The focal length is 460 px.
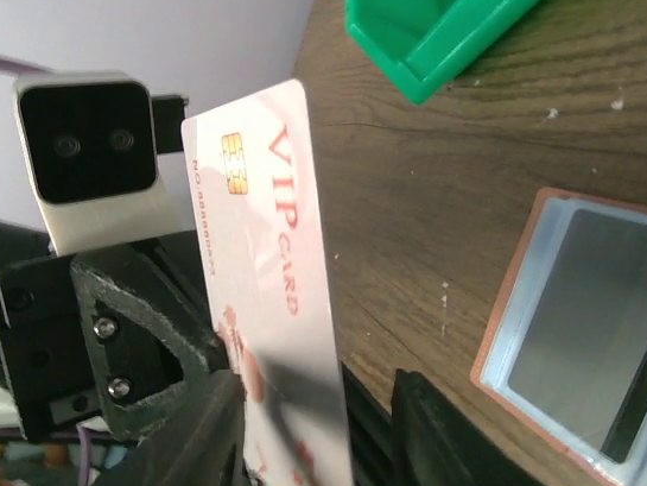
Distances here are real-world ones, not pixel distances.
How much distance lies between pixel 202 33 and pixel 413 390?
651 mm

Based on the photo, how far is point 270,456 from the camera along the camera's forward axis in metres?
0.102

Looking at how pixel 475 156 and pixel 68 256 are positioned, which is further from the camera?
pixel 475 156

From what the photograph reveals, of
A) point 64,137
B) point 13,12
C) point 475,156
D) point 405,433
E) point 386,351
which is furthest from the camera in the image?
point 13,12

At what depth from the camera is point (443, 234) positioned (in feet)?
0.950

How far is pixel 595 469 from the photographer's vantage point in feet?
0.583

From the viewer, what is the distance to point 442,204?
29.7 centimetres

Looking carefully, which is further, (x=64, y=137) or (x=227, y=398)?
(x=64, y=137)

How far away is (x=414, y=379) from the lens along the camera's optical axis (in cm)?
8.1

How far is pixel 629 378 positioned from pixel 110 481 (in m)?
0.181

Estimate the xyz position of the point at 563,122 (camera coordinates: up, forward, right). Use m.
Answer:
(0.060, 0.230, 0.119)

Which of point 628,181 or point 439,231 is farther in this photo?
point 439,231

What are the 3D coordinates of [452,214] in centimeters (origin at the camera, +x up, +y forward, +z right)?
(1.8, 28.7, 8.0)

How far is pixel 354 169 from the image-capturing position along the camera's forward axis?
409mm

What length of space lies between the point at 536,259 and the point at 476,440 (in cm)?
17.0

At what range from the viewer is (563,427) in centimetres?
18.9

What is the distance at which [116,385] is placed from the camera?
15.3cm

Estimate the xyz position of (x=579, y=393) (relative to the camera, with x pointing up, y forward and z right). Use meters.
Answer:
(-0.059, 0.185, 0.101)

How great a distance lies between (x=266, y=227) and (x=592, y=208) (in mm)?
169

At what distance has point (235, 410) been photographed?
74 millimetres

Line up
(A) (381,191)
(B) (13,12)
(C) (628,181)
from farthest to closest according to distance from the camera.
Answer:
(B) (13,12) > (A) (381,191) > (C) (628,181)

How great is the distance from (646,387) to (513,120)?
152 millimetres

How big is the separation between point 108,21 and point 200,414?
643 millimetres
